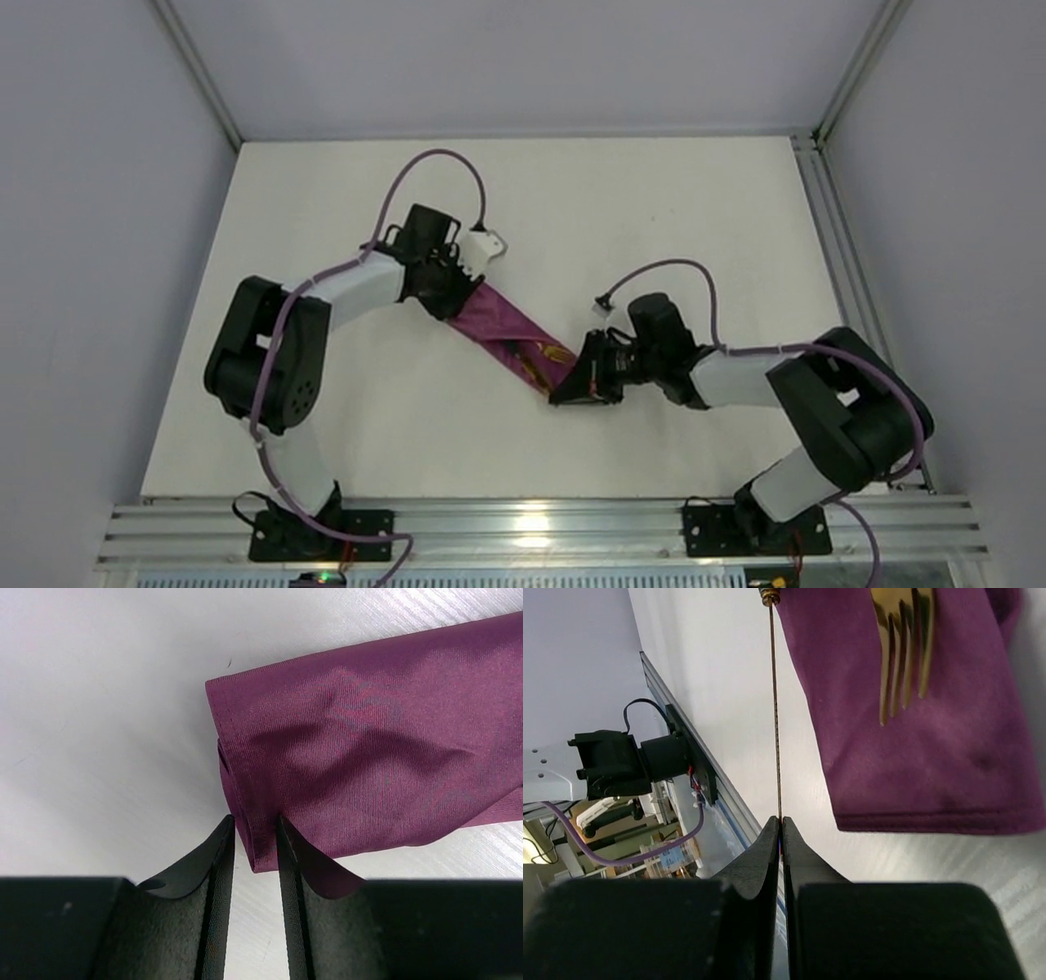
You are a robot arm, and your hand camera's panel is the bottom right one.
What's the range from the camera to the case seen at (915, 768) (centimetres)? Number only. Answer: 10.8
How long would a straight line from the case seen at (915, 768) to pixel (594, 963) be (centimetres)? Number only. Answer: 10.3
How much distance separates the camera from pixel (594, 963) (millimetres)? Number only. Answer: 28
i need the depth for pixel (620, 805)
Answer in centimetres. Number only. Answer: 142.1
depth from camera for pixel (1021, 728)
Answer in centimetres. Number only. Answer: 7.7
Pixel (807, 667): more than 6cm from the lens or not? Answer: yes
